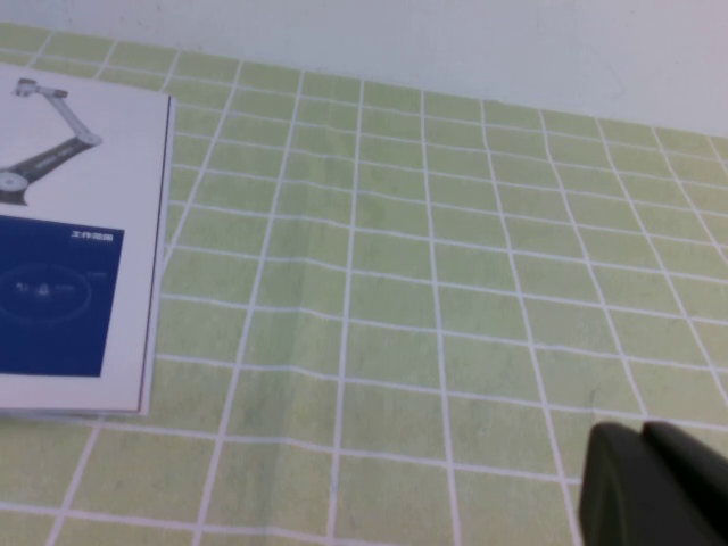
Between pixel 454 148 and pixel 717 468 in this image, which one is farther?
pixel 454 148

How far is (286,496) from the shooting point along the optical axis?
0.263m

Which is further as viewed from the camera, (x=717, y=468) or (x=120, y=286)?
(x=120, y=286)

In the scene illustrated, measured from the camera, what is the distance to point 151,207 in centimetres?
38.5

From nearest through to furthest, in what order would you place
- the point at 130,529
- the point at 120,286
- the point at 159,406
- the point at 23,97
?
the point at 130,529 < the point at 159,406 < the point at 120,286 < the point at 23,97

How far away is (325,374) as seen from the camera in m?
0.314

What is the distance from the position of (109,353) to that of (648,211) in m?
0.363

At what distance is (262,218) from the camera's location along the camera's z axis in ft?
1.307

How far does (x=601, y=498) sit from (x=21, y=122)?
0.421m

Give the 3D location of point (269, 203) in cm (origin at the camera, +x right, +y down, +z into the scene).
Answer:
(-5.5, -5.1, 41.2)

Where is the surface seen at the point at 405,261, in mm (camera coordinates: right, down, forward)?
(25, -15, 390)

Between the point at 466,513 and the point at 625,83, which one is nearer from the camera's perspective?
the point at 466,513

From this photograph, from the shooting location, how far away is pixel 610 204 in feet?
1.560

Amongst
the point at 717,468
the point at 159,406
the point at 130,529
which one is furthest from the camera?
the point at 159,406

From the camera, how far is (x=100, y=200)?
378mm

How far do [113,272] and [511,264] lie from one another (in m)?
0.219

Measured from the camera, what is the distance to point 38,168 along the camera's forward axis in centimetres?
38.9

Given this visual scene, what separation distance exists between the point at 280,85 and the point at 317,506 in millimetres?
363

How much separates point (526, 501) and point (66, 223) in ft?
0.853

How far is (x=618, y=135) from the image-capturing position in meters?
0.560

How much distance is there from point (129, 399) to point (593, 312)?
0.805 ft

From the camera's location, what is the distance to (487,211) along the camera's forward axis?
1.458 ft

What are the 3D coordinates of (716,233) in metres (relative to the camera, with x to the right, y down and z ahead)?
(0.238, -0.036, 0.467)
